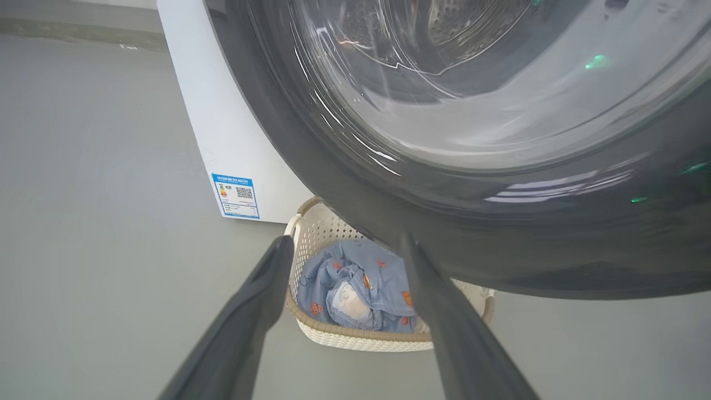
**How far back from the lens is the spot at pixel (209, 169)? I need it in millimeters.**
439

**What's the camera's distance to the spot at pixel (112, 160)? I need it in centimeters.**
60.4

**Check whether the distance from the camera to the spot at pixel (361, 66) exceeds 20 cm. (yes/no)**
yes

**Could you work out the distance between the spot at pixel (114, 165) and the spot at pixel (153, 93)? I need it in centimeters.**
31.9

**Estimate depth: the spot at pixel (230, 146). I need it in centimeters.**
40.2

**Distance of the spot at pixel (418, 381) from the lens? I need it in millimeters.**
402

